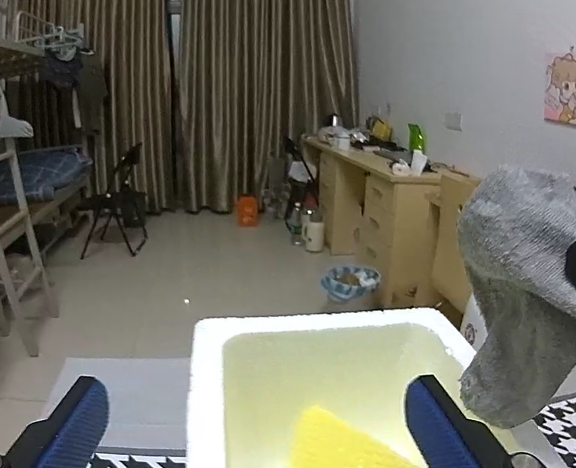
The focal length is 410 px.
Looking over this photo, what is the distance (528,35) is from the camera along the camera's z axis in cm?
145.9

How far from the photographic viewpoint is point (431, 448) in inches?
3.53

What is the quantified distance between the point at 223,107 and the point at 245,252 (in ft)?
4.817

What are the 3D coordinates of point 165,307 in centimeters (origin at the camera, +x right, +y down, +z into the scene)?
(-64.5, 38.8, 205.1)

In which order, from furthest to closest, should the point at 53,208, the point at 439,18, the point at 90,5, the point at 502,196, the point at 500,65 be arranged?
the point at 90,5, the point at 53,208, the point at 439,18, the point at 500,65, the point at 502,196

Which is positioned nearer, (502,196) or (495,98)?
(502,196)

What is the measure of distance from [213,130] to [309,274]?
1.765 meters

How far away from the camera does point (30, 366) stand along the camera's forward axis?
1.454 meters

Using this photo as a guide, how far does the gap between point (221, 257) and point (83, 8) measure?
267.9 centimetres

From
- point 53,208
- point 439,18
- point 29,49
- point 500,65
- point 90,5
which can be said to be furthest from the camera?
point 90,5

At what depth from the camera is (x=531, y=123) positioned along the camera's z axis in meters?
1.549

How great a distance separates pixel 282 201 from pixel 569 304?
131.76 inches

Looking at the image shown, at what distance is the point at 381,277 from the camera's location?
79.01 inches

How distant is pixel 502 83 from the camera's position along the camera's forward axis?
5.646ft

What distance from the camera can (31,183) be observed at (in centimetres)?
257.1

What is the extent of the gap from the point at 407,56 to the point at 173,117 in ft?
7.060

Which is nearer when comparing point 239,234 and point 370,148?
point 370,148

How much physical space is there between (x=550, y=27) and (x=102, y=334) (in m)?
2.509

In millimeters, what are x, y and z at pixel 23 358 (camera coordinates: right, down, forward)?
(-1200, 552, 1497)

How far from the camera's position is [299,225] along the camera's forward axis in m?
3.088

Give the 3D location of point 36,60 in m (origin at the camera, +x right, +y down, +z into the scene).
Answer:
(-1.723, -1.265, 2.257)

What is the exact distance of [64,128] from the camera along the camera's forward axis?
128.41 inches

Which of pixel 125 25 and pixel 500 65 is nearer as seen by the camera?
pixel 500 65
